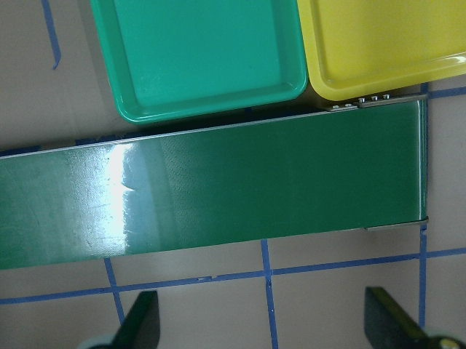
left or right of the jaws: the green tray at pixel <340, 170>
right

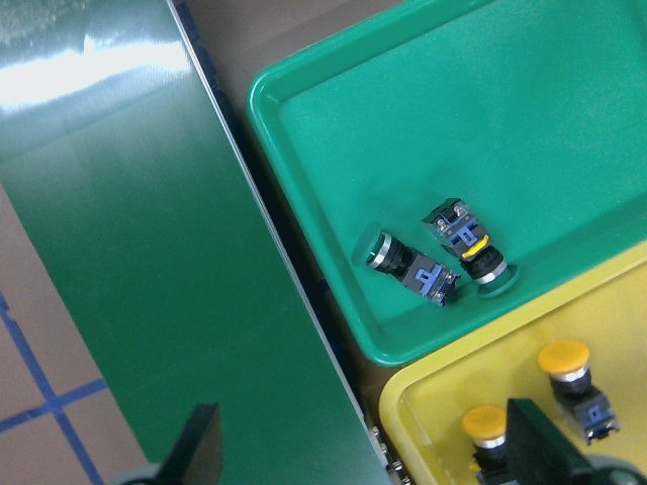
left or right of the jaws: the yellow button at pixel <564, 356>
right

